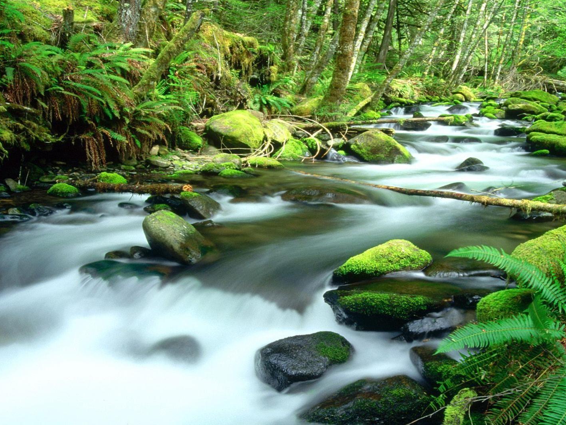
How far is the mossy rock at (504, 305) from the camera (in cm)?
276.4
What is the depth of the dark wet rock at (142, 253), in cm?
482.8
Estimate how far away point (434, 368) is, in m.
2.87
